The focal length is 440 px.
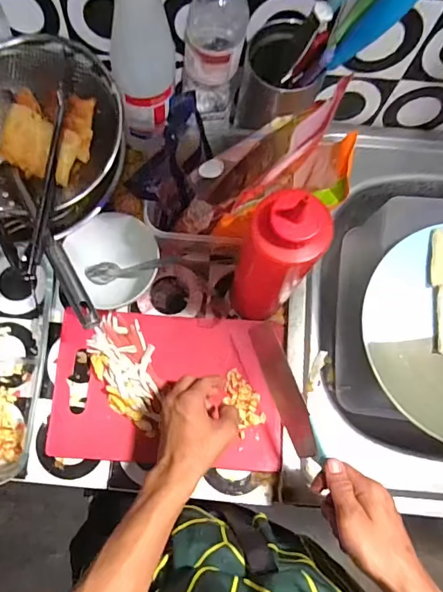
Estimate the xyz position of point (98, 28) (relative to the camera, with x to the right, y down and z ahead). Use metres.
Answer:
(-0.141, -0.297, 0.516)

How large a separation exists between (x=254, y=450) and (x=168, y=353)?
0.16 m

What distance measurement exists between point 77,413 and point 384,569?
35.8 cm

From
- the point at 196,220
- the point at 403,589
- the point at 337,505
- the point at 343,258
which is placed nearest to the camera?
the point at 403,589

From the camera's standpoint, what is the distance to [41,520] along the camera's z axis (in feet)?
3.99

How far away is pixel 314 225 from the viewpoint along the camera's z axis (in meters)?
0.37

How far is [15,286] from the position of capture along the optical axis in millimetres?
563

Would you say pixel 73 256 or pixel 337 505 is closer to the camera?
pixel 337 505

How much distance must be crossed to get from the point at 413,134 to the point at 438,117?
0.03 m

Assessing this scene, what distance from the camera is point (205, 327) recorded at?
22.11 inches

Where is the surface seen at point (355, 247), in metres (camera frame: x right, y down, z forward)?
(0.184, -0.065, 0.652)

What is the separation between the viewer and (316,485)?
0.45m

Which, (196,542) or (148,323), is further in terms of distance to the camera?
(148,323)

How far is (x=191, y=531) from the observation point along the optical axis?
42.0 centimetres

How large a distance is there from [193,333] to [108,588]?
30.5cm

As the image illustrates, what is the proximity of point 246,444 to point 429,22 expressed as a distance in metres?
0.49

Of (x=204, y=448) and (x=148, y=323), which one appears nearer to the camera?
(x=204, y=448)

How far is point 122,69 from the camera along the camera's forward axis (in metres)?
0.50

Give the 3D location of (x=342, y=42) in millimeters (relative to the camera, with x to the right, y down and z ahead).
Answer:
(108, -231, 449)

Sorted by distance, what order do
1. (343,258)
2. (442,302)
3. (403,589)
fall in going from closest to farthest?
(403,589) → (442,302) → (343,258)

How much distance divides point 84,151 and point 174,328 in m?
0.24

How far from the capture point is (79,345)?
0.54 m

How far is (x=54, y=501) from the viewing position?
1245 millimetres
